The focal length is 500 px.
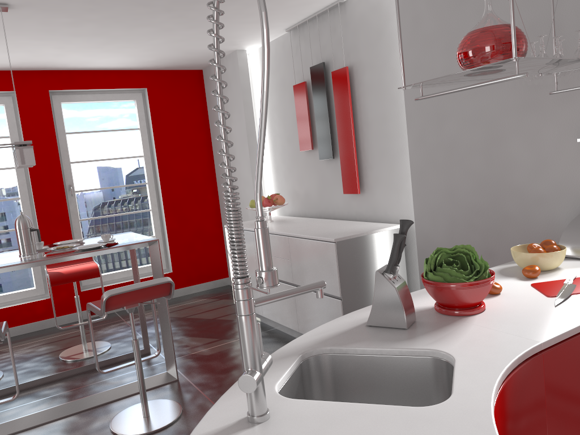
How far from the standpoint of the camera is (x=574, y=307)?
60.7 inches

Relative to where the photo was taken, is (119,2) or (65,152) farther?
(65,152)

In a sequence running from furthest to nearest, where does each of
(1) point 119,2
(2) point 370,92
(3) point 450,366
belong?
(2) point 370,92 > (1) point 119,2 > (3) point 450,366

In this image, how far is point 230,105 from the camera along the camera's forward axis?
5.43 m

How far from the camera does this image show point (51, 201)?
5142mm

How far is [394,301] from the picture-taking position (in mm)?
1510

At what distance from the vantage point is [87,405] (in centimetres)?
321

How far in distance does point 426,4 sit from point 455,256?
6.32ft

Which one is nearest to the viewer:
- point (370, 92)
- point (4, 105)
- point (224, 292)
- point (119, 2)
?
point (119, 2)

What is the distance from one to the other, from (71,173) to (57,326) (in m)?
1.93

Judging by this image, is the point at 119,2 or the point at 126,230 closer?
the point at 119,2

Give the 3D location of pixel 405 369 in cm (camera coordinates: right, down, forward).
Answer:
(31, 41, 137)

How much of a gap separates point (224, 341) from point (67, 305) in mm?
2095

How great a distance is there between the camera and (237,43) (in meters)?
4.84

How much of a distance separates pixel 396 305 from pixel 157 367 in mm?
2756

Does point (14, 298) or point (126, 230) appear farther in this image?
point (126, 230)

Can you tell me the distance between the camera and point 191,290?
5.93 meters

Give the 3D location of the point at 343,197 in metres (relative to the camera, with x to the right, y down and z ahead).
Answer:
(0.46, -0.17, 4.30)

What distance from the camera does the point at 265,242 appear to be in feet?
3.04

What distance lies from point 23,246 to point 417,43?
9.22 ft

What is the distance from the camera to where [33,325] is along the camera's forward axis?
5.08 meters

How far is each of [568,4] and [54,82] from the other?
4650mm

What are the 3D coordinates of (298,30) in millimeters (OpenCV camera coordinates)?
(72, -1641, 4403)
